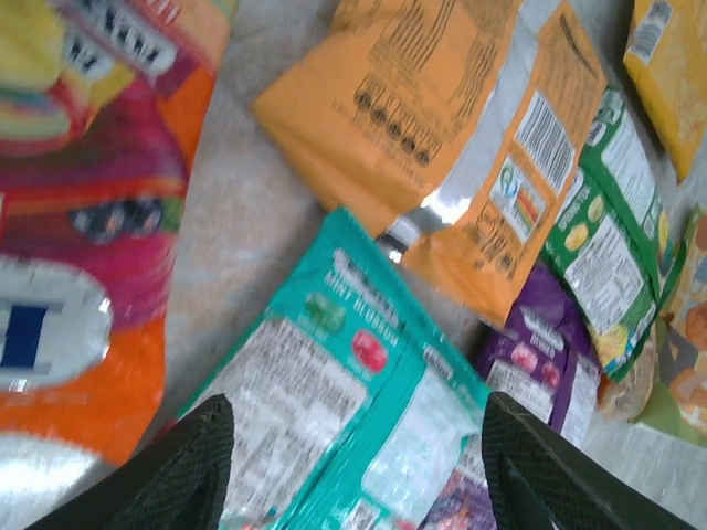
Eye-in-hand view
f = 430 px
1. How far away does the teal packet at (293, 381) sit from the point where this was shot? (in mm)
About 155 millimeters.
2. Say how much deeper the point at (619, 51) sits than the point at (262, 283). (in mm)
About 124 millimeters.
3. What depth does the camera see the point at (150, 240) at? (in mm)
About 126 millimeters.
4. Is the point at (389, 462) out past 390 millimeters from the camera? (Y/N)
N.
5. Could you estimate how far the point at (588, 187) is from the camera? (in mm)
About 250 millimeters.
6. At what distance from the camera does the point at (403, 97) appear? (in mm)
About 157 millimeters.
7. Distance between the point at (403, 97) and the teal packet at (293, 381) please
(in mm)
About 110 millimeters.
